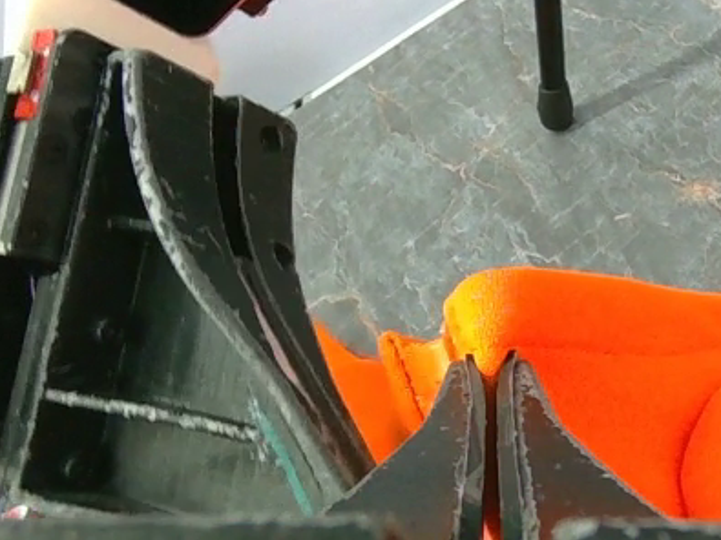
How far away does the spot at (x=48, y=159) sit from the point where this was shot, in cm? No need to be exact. Maybe 18 cm.
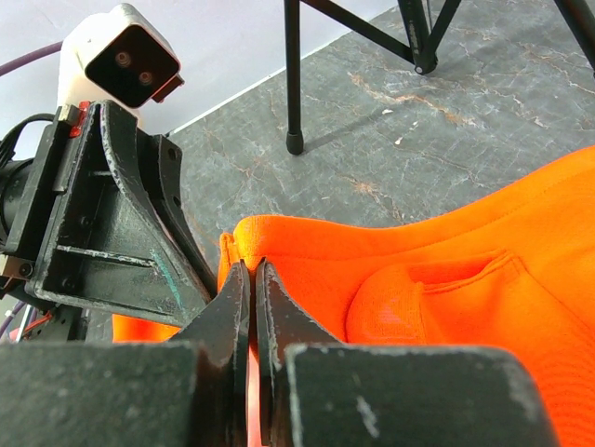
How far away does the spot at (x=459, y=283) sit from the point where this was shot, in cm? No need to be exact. Maybe 25 cm.
